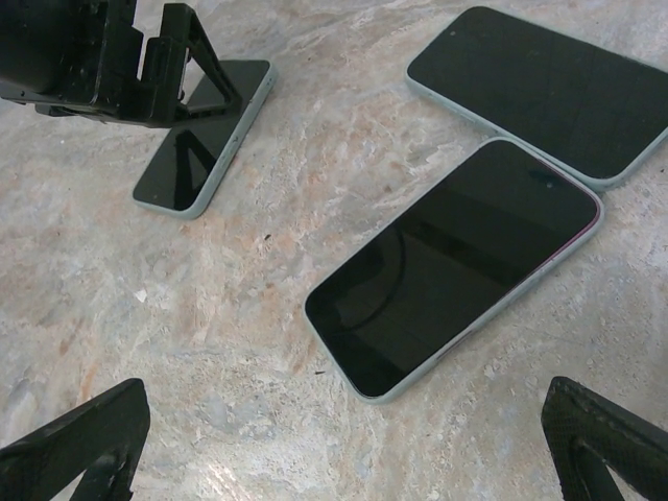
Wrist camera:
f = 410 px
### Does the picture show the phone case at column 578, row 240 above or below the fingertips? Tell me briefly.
In the picture, the phone case at column 578, row 240 is above the fingertips.

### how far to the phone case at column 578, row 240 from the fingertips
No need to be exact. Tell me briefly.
It measures 6 inches.

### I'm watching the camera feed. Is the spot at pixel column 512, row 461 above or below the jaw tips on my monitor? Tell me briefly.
In the frame, the spot at pixel column 512, row 461 is below the jaw tips.

